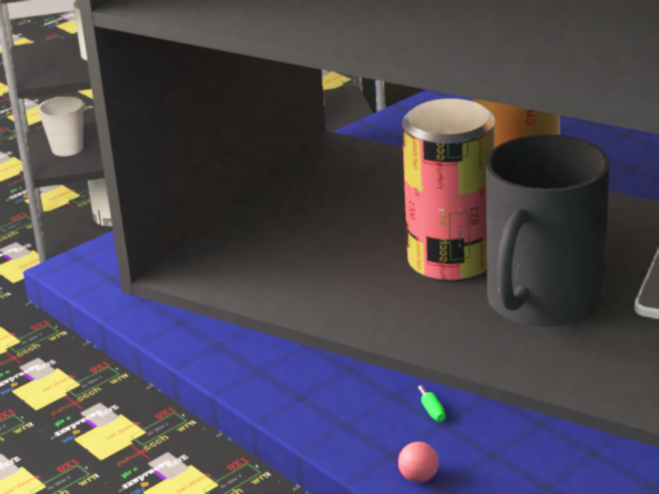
Measure the width of the mug at x=546, y=229 from the image.
8.2 cm

Give your best guess for how wide the ball at x=418, y=462 is.
2.4 cm

How far away does the plug at x=432, y=404 sit from the point where this was shot?
102.9 cm

Give me a length estimate for the mug at x=546, y=229.
13.7 cm

Q: distance between the plug at x=432, y=404 and the mug at x=546, y=229?
14.3 cm

What's the length of the vector from the can at x=447, y=188 to the ball at x=418, y=462?
23.3 cm

